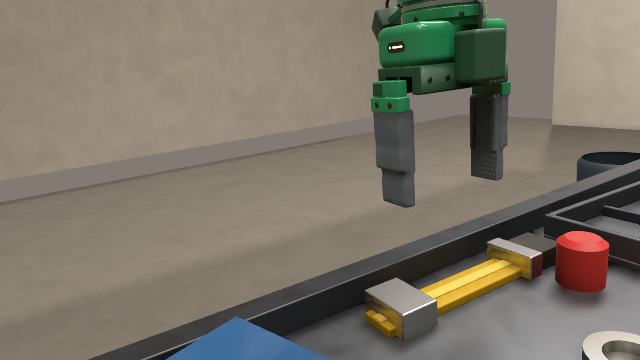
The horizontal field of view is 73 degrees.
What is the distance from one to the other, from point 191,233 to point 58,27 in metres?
4.505

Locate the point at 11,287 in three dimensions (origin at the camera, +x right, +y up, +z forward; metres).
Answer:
(-1.812, -0.631, 2.551)

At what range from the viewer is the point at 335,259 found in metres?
2.516

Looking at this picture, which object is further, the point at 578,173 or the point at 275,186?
the point at 275,186

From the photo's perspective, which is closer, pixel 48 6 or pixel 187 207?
pixel 187 207

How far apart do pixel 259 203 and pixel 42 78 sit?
4207mm

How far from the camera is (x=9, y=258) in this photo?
3.012m

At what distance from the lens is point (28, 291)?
2.479m

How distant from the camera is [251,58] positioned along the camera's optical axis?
7.350 metres

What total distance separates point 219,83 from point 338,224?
4.839 metres

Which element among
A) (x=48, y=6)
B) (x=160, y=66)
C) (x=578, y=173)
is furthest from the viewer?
(x=160, y=66)

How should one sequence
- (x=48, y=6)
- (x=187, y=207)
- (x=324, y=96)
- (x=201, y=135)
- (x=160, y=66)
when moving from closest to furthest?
1. (x=187, y=207)
2. (x=48, y=6)
3. (x=160, y=66)
4. (x=201, y=135)
5. (x=324, y=96)

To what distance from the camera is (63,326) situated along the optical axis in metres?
2.074

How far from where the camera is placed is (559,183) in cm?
351.0

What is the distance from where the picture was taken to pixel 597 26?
5394 millimetres

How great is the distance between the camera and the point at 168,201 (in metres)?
4.066

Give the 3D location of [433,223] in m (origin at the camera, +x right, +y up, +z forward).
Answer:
(0.763, -0.292, 2.919)

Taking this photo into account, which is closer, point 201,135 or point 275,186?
point 275,186

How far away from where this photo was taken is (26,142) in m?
5.926

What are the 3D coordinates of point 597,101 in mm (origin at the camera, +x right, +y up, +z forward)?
(3560, 1007, 5574)

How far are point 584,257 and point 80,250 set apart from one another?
3282mm

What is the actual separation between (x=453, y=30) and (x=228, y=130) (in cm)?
727.3

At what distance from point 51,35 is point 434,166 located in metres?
5.322
